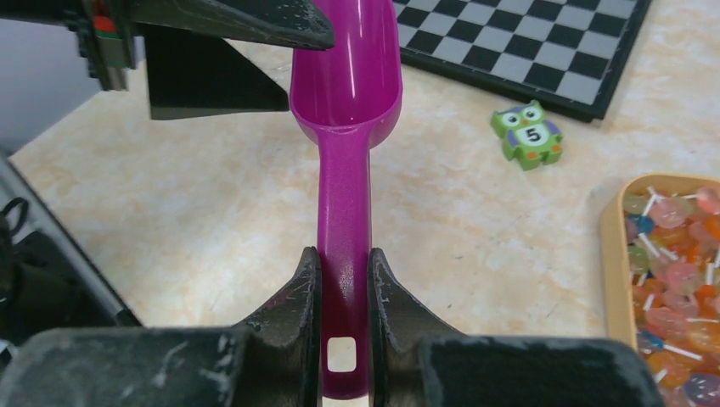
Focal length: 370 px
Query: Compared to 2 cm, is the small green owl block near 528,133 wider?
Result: yes
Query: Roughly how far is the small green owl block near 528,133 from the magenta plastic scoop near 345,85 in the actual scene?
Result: 25.6 cm
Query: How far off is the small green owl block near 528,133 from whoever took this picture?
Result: 36.4 cm
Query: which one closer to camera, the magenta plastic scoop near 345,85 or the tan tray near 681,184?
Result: the magenta plastic scoop
